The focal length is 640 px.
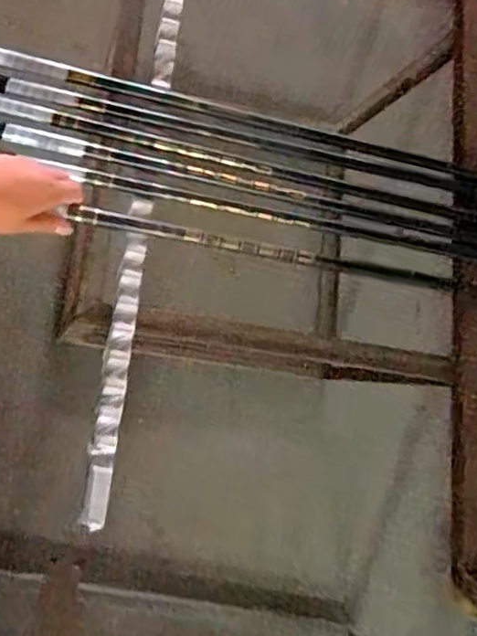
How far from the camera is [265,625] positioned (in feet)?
4.071

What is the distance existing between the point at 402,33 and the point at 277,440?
35.53 inches

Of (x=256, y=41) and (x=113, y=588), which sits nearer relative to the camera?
(x=113, y=588)

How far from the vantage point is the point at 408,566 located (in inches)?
52.24

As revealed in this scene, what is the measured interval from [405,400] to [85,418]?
652 mm

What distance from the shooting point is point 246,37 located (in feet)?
4.351

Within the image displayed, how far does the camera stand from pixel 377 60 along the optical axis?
131.8 cm

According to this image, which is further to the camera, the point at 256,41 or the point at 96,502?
the point at 256,41

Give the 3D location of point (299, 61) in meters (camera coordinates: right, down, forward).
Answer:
(0.132, -0.550, 1.330)

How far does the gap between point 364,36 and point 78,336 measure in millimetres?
865

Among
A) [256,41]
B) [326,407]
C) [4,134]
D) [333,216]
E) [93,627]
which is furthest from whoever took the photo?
[326,407]

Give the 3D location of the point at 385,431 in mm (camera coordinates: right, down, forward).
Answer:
(285, 212, 1432)

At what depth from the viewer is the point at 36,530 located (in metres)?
1.152

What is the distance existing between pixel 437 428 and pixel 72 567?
734 millimetres

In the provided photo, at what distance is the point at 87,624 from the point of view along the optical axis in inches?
44.96

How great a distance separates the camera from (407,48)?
4.380 ft

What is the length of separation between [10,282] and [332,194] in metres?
0.709

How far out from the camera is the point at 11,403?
1.186 metres

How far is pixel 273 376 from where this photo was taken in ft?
4.895

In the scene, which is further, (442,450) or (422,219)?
(442,450)

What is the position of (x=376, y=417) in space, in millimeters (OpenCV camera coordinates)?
(271, 186, 1443)

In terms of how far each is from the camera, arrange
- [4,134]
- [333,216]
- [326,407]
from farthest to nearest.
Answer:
[326,407], [333,216], [4,134]

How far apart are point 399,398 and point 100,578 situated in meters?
0.678
